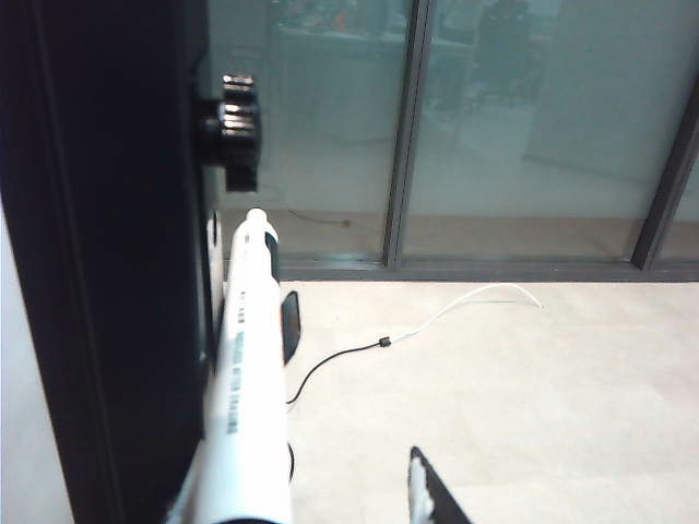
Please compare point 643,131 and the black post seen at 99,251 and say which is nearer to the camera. I'd say the black post seen at 99,251.
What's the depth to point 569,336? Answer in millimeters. Somewhere near 1755 mm.
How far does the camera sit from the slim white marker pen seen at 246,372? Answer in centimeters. The camera is 10.4 cm from the slim white marker pen seen at 246,372.
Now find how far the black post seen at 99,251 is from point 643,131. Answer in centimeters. About 213.5 cm, straight-line.
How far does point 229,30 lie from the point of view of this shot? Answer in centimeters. 152.8 cm from the camera.
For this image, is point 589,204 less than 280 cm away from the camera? yes
